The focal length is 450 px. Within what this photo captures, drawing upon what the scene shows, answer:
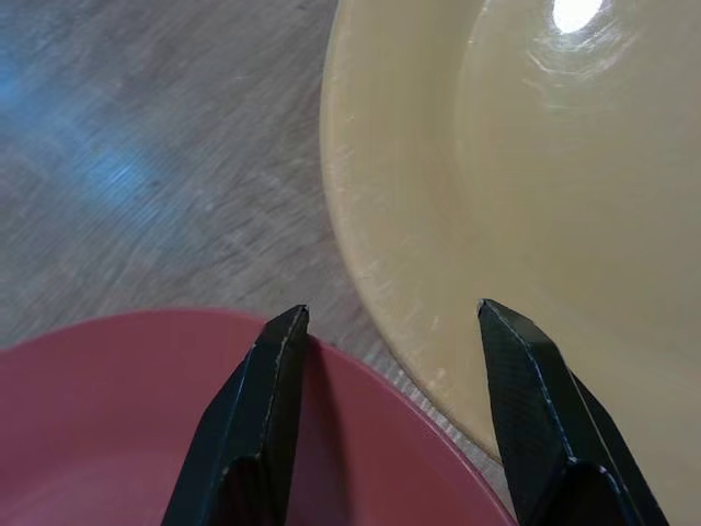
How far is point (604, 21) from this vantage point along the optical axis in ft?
0.413

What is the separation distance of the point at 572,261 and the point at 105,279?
158 mm

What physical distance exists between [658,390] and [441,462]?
0.174 ft

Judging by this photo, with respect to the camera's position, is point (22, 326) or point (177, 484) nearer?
point (177, 484)

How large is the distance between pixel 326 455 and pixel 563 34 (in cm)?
13.0

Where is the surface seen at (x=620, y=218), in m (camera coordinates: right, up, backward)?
(0.065, 0.011, -0.112)

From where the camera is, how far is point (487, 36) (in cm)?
13.4

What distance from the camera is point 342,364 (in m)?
0.098

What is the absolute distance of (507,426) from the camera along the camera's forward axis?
89 mm

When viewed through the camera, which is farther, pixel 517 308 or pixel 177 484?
pixel 517 308

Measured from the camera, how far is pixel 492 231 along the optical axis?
4.67 inches

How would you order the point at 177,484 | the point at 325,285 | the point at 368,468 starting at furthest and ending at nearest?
the point at 325,285, the point at 368,468, the point at 177,484

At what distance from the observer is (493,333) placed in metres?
0.100

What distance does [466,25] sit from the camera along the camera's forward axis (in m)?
0.137

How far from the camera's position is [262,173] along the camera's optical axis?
17.1cm

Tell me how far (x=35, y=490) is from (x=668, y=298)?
170 millimetres

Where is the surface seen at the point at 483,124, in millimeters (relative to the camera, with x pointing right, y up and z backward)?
(35, 38, -126)

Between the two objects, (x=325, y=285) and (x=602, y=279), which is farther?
(x=325, y=285)

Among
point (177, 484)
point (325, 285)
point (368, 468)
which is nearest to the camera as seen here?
point (177, 484)

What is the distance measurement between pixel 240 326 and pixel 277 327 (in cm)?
1.9

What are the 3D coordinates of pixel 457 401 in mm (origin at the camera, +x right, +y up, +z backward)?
(21, -30, -98)

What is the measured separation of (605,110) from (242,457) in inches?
4.63

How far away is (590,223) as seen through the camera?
0.114 m
